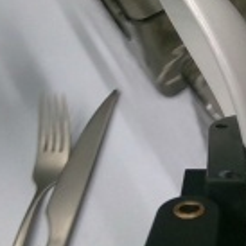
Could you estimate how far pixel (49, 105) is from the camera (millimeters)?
313 millimeters from the camera.
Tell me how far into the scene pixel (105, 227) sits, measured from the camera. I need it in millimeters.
Approximately 246 millimeters.
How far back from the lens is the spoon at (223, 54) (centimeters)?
The spoon at (223, 54) sits about 8.8 centimeters away.
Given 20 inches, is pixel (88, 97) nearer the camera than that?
Yes.
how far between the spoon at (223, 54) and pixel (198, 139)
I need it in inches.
They're about 6.8 inches apart.
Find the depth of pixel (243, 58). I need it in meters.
Approximately 0.088 meters.
